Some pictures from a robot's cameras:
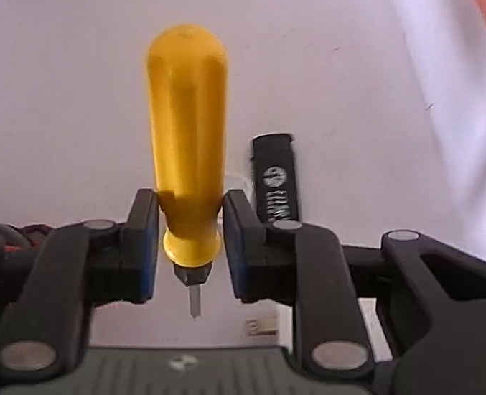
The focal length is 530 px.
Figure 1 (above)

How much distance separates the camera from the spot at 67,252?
3.3 in
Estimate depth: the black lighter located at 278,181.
10.4 in
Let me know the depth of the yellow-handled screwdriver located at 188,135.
4.2 in
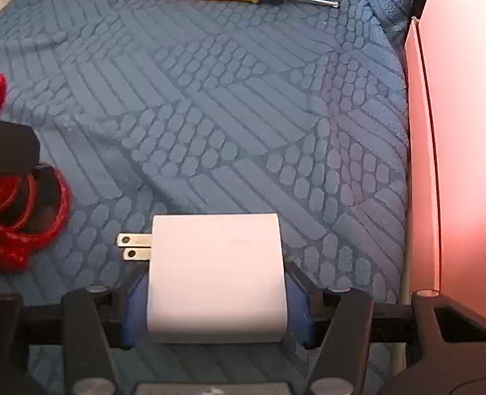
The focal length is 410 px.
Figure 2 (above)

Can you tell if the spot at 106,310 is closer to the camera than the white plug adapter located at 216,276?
yes
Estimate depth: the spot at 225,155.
8.4 in
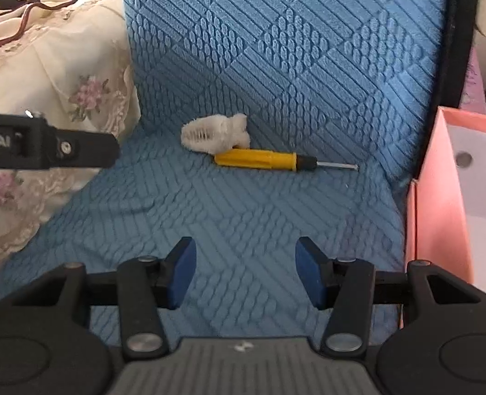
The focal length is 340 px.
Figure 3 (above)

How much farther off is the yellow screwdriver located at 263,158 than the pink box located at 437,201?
5.1 in
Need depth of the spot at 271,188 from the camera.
12.9 in
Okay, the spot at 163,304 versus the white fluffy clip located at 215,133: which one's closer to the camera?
the spot at 163,304
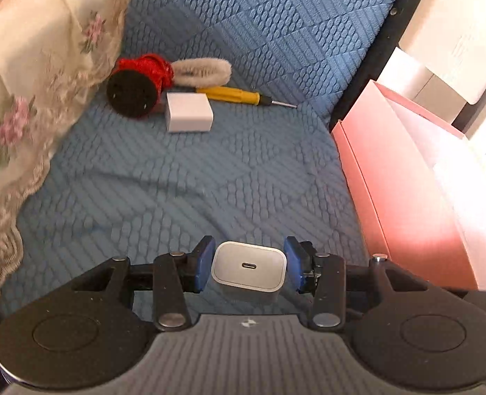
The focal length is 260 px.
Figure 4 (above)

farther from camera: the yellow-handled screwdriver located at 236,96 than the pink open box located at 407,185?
yes
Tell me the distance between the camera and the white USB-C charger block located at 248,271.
5.0 in
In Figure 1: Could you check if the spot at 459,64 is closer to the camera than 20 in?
yes
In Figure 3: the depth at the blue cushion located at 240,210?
12.2 in
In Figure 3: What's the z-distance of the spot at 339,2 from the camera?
9.8 in
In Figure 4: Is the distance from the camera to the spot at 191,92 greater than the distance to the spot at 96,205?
yes
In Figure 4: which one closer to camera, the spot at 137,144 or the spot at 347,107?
the spot at 137,144
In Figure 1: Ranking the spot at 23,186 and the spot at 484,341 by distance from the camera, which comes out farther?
the spot at 23,186
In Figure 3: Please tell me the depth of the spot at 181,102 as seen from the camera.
15.1 in
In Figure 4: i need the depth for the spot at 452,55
11.8 in
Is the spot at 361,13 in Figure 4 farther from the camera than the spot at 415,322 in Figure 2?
yes
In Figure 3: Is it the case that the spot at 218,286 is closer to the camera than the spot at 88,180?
yes
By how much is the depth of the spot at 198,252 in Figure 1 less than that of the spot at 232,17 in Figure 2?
6.2 in
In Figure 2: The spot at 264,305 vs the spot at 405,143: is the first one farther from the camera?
no
